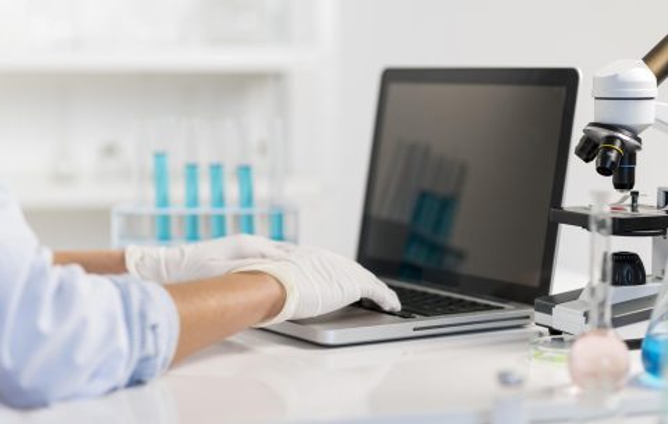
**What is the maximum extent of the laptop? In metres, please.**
0.32

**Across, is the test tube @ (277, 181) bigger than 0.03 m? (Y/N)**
N

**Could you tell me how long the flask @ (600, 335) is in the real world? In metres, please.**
0.16

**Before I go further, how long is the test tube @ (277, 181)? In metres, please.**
0.16

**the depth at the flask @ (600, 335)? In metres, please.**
1.34

